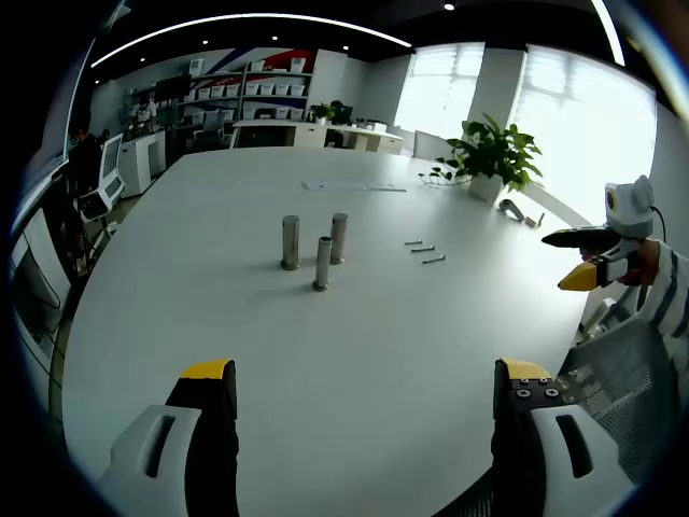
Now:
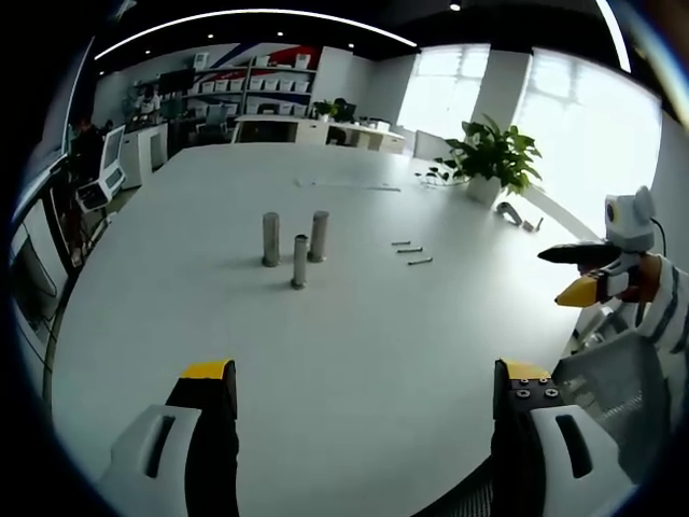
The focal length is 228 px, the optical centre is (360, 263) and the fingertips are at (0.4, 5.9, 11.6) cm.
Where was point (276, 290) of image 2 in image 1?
[296, 293]
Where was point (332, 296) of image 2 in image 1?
[351, 297]
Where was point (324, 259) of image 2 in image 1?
[342, 260]
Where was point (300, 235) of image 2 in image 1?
[324, 237]
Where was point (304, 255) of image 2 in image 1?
[328, 257]
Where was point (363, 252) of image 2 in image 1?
[377, 252]
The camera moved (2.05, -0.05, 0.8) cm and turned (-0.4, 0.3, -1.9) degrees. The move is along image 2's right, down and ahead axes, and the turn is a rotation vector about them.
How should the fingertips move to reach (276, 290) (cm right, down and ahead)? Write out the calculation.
Match in image 1: (296, 293)
Lens distortion: too large to triangulate
Depth ≈ 23.9 cm
Right of the camera ≈ -9.4 cm
Down from the camera ≈ 3.0 cm
Offset = (right, down, depth) - fingertips = (-9.4, 3.0, 23.9) - (0.4, 5.9, 11.6) = (-9.8, -2.9, 12.3) cm
Is that point where the fingertips would close? no
